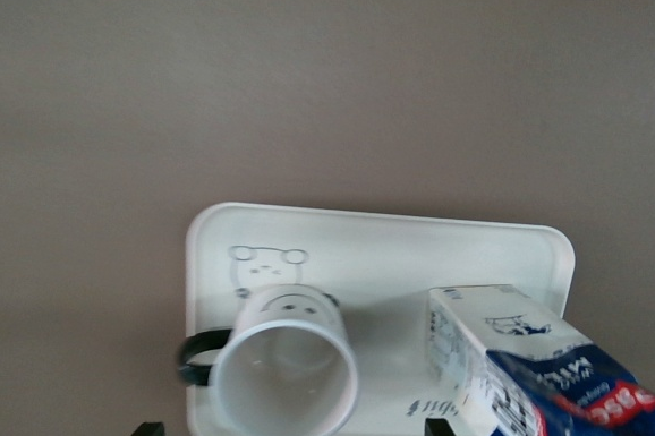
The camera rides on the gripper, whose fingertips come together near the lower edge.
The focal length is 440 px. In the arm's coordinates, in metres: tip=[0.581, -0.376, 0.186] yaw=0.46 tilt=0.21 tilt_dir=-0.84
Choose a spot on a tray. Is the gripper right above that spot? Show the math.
Tray: pixel (390, 242)
Where the gripper would land: (297, 271)
Gap right in the image ≈ 0.074 m
Gap up in the image ≈ 0.021 m
Image right, in the arm's axes = (cos(yaw), sin(yaw)) = (cos(0.46), sin(0.46)) = (0.896, 0.444)
Image up, in the arm's axes = (-sin(yaw), cos(yaw)) = (-0.444, 0.896)
Move = gap right · image right + gap up · image up = 0.074 · (0.896, 0.444) + 0.021 · (-0.444, 0.896) = (0.057, 0.052) m
Target = tip + move = (0.581, -0.376) + (0.057, 0.052) = (0.638, -0.324) m
Length of the move = √(0.057² + 0.052²) = 0.077 m
Lined up (within 0.02 m)? 0.077 ≥ 0.02, so no
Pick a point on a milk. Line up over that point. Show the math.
Milk: pixel (549, 384)
Where the gripper would land: (297, 271)
Gap right in the image ≈ 0.134 m
Gap up in the image ≈ -0.025 m
Image right, in the arm's axes = (cos(yaw), sin(yaw)) = (cos(0.46), sin(0.46)) = (0.896, 0.444)
Image up, in the arm's axes = (-sin(yaw), cos(yaw)) = (-0.444, 0.896)
Move = gap right · image right + gap up · image up = 0.134 · (0.896, 0.444) + (-0.025) · (-0.444, 0.896) = (0.131, 0.037) m
Target = tip + move = (0.581, -0.376) + (0.131, 0.037) = (0.712, -0.339) m
Length of the move = √(0.131² + 0.037²) = 0.136 m
Already lined up (within 0.02 m)? 0.136 ≥ 0.02, so no
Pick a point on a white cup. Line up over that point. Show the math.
White cup: pixel (285, 367)
Where the gripper would land: (297, 271)
Gap right in the image ≈ -0.014 m
Gap up in the image ≈ -0.084 m
Image right, in the arm's axes = (cos(yaw), sin(yaw)) = (cos(0.46), sin(0.46)) = (0.896, 0.444)
Image up, in the arm's axes = (-sin(yaw), cos(yaw)) = (-0.444, 0.896)
Move = gap right · image right + gap up · image up = -0.014 · (0.896, 0.444) + (-0.084) · (-0.444, 0.896) = (0.025, -0.081) m
Target = tip + move = (0.581, -0.376) + (0.025, -0.081) = (0.606, -0.457) m
Length of the move = √(0.025² + (-0.081)²) = 0.085 m
Already lined up (within 0.02 m)? 0.085 ≥ 0.02, so no
